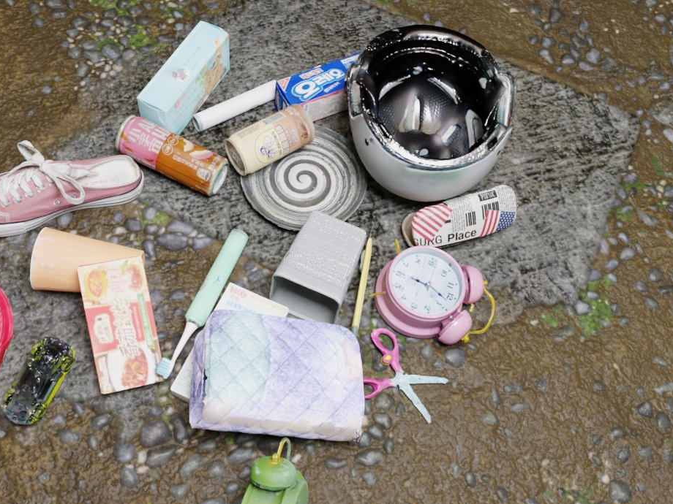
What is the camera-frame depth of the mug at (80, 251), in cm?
83.2
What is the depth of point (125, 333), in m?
0.78
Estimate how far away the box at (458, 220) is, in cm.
91.2
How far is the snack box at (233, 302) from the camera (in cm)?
82.4
